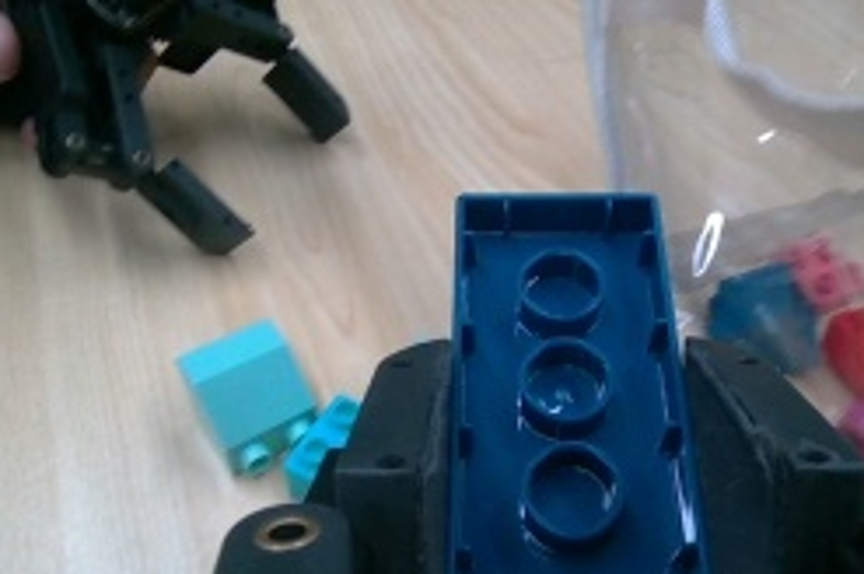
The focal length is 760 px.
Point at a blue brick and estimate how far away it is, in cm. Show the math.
Position in the image: (243, 372)
Endpoints: (206, 422), (300, 375)
Size in the image = sqrt((300 - 206)^2 + (422 - 375)^2) = 105 px
Real size ≈ 3.1 cm
Distance from the camera = focal length * real size / size in the image = 760 * 3.1 / 105 = 22.4 cm
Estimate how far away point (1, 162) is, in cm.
33.2
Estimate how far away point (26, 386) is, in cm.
25.7
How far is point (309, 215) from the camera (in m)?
0.331
